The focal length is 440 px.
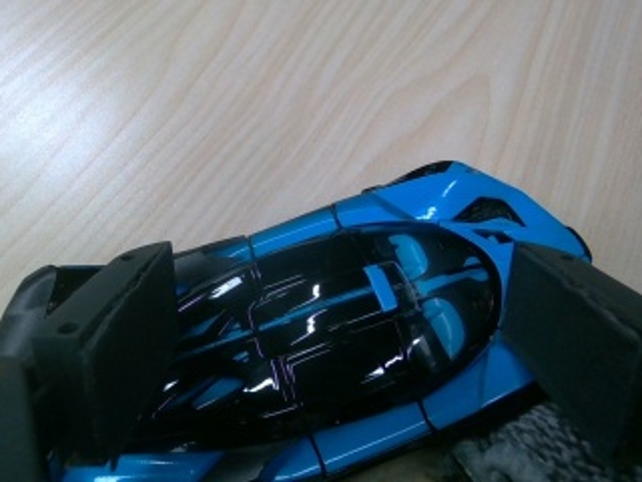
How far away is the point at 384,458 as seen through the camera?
96 mm

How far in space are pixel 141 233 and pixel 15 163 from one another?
6.7 centimetres

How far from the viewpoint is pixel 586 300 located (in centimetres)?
7.0

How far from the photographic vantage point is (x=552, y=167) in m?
0.156

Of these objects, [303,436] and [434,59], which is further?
[434,59]

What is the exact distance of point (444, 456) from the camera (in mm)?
110

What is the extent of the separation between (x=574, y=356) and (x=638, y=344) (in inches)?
0.48

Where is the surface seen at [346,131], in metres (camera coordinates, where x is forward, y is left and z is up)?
(0.167, -0.009, 0.042)

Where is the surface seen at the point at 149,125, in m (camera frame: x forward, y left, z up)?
(0.173, 0.070, 0.047)

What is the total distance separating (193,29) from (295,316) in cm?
16.5

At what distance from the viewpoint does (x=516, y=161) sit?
15.8 centimetres

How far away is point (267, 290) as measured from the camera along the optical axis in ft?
0.337

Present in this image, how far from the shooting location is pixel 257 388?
0.304ft

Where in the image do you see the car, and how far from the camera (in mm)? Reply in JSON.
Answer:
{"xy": [376, 324], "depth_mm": 99}

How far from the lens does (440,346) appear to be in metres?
0.100

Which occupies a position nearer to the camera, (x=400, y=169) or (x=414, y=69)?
(x=400, y=169)

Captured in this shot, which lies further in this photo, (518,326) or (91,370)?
(518,326)

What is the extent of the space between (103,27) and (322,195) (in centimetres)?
14.7
